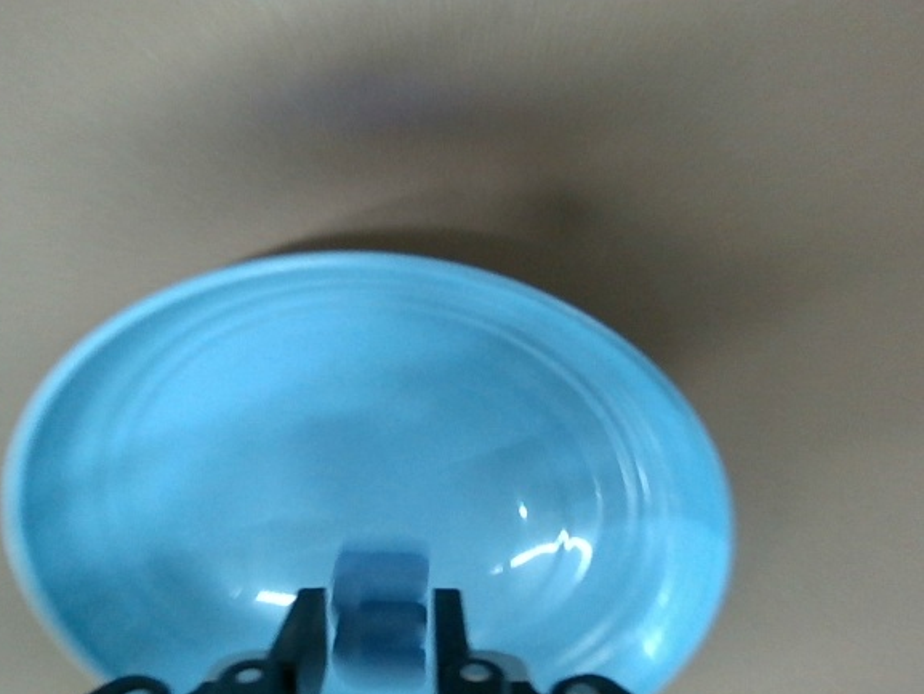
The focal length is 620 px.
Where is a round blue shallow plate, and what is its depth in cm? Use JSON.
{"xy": [281, 411], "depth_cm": 17.0}
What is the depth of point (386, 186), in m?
0.145
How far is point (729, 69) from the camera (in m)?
0.132
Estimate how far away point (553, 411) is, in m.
0.167
